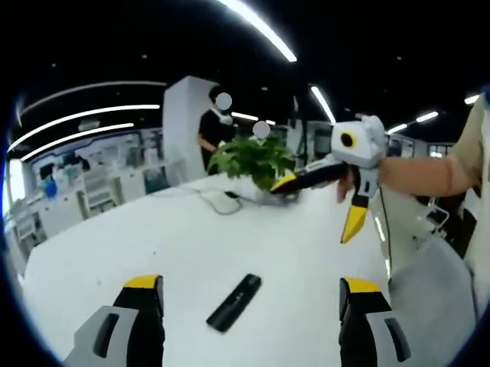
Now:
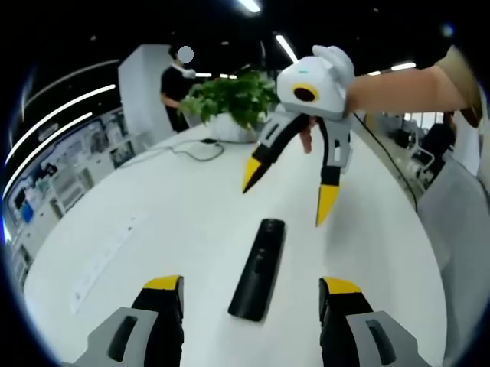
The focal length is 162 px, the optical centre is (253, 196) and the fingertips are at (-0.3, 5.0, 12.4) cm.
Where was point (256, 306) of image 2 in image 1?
[224, 323]
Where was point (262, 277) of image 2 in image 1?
[234, 308]
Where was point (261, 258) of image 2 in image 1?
[237, 297]
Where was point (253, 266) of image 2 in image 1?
[230, 301]
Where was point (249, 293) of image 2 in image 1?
[223, 316]
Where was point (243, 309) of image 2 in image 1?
[217, 323]
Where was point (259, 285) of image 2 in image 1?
[231, 312]
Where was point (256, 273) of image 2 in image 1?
[231, 305]
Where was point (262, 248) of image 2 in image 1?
[240, 292]
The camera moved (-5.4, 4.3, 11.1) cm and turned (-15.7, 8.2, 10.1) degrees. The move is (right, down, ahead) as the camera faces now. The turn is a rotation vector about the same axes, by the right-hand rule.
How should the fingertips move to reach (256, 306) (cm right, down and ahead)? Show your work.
Same point in image 1: (224, 323)
Lens distortion: too large to triangulate
Estimated depth: about 14.7 cm
Right of the camera: about 0.4 cm
Down from the camera: about 12.0 cm
Offset = (right, down, depth) - fingertips = (0.4, 12.0, 14.7) - (-0.3, 5.0, 12.4) = (0.7, 7.0, 2.3) cm
Would the fingertips close on that exact spot? no
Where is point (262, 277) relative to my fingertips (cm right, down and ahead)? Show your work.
Same point in image 1: (234, 308)
Lens distortion: significant, but it mostly cancels in the depth
Corrected for the turn = (234, 308) rotated by (15.7, -8.2, -10.1) degrees = (228, 256)
Shift in x = 228 - 262 = -34 px
Pixels from centre = 228 - 253 = -25 px
Depth = (focal length * move right - pixels from centre * move ahead) / shift = (162 * (-5.4) - (-25) * 11.1) / (-34) = (-874.8 - (-277.5)) / (-34) = -597.3 / (-34) = 17.6 cm
Right of the camera: about 1.1 cm
Down from the camera: about 9.7 cm
Offset = (right, down, depth) - fingertips = (1.1, 9.7, 17.6) - (-0.3, 5.0, 12.4) = (1.4, 4.7, 5.2) cm
Would the fingertips close on that exact spot? no
